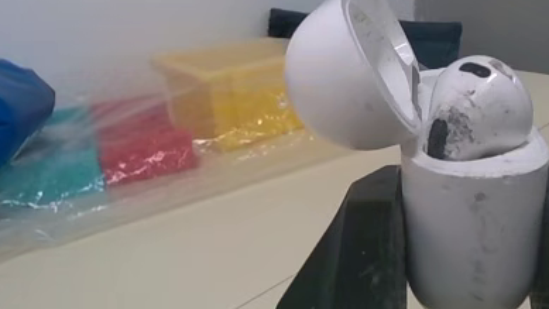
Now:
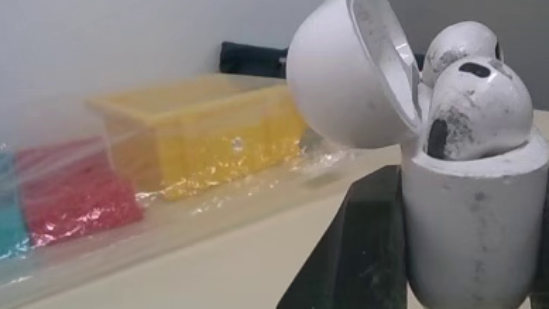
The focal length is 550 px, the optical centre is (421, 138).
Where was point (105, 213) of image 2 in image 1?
[167, 156]
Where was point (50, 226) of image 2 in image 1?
[122, 165]
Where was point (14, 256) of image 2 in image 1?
[94, 188]
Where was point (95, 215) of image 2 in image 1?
[159, 157]
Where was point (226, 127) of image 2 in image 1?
[273, 84]
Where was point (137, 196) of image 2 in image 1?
[194, 142]
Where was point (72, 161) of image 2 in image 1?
[139, 111]
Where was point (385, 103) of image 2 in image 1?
moved
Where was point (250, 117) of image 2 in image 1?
hidden
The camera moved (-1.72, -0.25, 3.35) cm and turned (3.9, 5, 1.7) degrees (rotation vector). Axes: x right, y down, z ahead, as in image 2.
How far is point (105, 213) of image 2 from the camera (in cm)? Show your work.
In image 1: (167, 156)
Lens distortion: too large to triangulate
Depth ≈ 39.1 cm
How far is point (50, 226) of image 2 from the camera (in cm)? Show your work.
In image 1: (122, 165)
Lens distortion: too large to triangulate
Depth ≈ 36.9 cm
